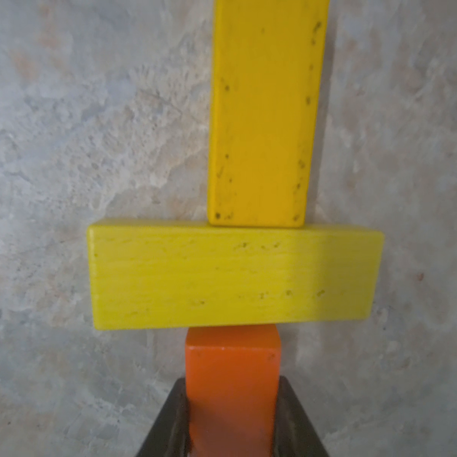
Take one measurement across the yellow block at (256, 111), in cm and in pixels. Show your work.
Actual size: about 3.1 cm
Endpoints: (210, 110), (316, 114)
Apparent size = sqrt((316 - 210)^2 + (114 - 110)^2) = 106 px
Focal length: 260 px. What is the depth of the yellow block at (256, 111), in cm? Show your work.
Distance = focal length * actual size / apparent size = 260 * 3.1 / 106 = 7.6 cm
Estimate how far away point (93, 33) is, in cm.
7.3
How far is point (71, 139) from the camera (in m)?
0.077
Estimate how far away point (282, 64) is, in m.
0.070
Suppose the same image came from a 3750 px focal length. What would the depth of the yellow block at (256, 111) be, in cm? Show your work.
Distance = focal length * actual size / apparent size = 3750 * 3.1 / 106 = 109.7 cm
